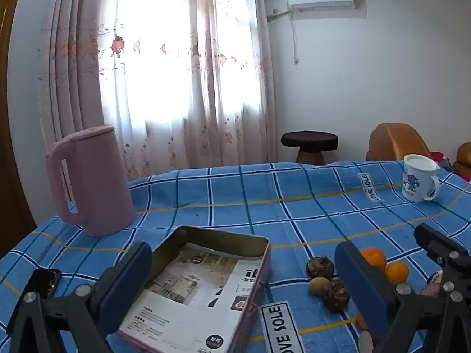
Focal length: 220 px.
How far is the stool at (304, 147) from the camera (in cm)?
226.0
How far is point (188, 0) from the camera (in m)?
1.126
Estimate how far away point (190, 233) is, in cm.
33.6
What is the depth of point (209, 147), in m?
1.560
